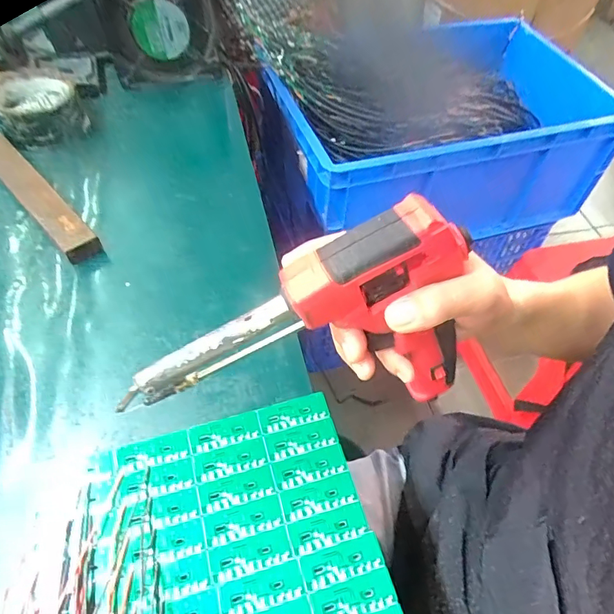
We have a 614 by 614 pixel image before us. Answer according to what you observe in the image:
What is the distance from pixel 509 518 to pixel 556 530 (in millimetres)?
55

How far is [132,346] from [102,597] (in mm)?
171

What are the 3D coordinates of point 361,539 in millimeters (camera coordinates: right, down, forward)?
(33, 141, 272)

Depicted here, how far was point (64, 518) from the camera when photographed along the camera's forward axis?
0.282 metres

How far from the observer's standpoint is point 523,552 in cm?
27.6

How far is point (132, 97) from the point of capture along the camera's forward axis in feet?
1.851

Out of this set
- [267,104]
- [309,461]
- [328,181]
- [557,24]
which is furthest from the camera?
[557,24]

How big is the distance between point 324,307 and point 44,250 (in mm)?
310

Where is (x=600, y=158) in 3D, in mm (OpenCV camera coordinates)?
(551, -276, 867)

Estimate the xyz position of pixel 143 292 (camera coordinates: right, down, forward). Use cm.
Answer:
(-13.5, -1.1, 39.9)

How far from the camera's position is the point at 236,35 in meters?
0.779

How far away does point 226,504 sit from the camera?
287 mm

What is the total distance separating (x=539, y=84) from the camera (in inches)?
40.73

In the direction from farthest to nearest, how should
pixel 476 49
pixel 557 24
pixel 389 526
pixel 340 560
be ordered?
pixel 557 24, pixel 476 49, pixel 389 526, pixel 340 560

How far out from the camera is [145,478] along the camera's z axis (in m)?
0.297

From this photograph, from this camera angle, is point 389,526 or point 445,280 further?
point 389,526

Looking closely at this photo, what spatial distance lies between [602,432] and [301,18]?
1251 mm

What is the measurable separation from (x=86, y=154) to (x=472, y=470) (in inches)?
19.12

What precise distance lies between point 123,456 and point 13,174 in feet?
0.990

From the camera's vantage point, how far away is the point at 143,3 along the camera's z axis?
503mm

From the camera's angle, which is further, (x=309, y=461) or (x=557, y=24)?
(x=557, y=24)

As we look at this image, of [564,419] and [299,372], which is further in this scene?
[299,372]

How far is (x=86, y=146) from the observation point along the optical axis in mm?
503
